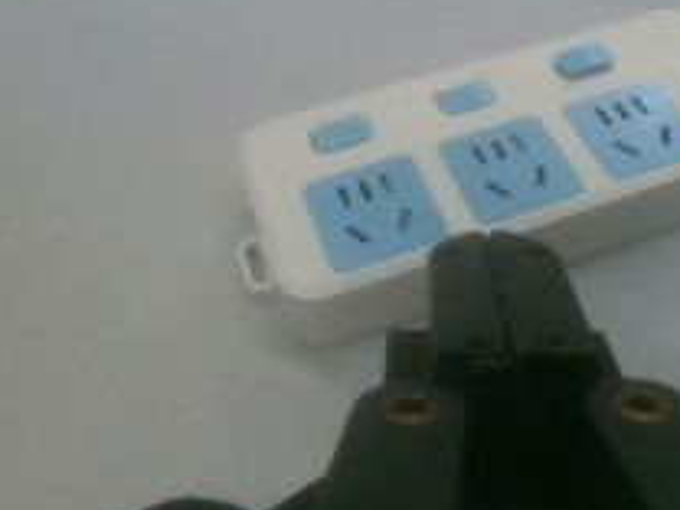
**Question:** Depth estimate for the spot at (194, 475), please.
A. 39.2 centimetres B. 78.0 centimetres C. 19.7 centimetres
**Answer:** C.

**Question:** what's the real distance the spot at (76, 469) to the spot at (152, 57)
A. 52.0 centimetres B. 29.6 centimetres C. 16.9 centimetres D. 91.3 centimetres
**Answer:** C.

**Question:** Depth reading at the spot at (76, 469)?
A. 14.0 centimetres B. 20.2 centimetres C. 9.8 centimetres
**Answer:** B.

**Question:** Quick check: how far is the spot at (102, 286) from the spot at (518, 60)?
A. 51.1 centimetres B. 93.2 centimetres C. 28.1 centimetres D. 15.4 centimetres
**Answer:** D.

